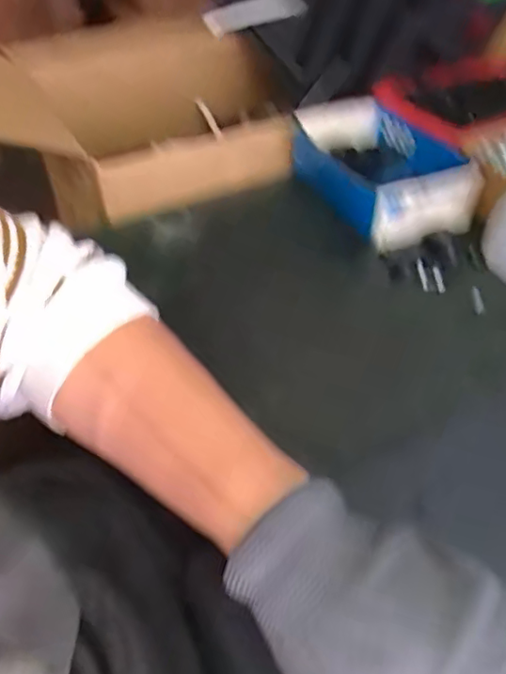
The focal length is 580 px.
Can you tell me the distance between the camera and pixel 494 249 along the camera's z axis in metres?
0.486

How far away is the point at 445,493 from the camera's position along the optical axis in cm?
31.1

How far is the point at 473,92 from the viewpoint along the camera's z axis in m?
0.644

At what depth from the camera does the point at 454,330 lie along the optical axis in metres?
0.444

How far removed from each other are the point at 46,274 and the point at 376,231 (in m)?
0.307

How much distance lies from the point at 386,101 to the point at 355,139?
4.6 centimetres

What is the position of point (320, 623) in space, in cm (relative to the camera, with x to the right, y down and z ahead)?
(2.3, 10.1, 19.8)

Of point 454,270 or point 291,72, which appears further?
point 291,72

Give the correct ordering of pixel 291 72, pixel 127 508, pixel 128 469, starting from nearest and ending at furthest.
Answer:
pixel 128 469 → pixel 127 508 → pixel 291 72

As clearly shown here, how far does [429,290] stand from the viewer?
1.555 feet

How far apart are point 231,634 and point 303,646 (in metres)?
0.087

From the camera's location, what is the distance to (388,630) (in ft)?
0.626

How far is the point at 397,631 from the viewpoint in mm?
190

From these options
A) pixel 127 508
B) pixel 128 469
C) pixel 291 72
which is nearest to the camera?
pixel 128 469

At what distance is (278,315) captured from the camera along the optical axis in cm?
46.0

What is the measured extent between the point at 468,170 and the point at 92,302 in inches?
13.72

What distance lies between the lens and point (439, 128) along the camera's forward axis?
557 mm

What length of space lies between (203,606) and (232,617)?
0.053 feet

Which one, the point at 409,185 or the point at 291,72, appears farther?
the point at 291,72

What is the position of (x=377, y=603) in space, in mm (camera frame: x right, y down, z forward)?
(43, 93, 196)

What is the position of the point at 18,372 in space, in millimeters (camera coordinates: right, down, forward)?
(-118, 19, 286)

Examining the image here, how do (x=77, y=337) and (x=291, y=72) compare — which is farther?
(x=291, y=72)

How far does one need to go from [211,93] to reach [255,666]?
2.374 feet
